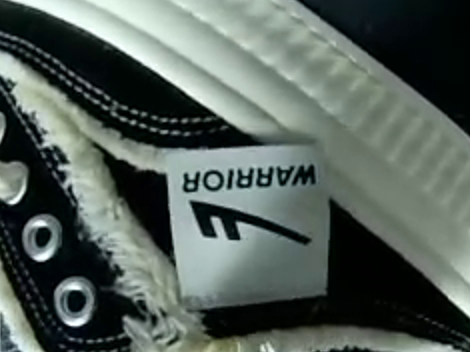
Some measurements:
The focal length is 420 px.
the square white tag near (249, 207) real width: 35 mm
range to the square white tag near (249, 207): 93 mm
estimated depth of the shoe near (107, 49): 88 mm
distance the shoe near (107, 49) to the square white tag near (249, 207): 51 mm
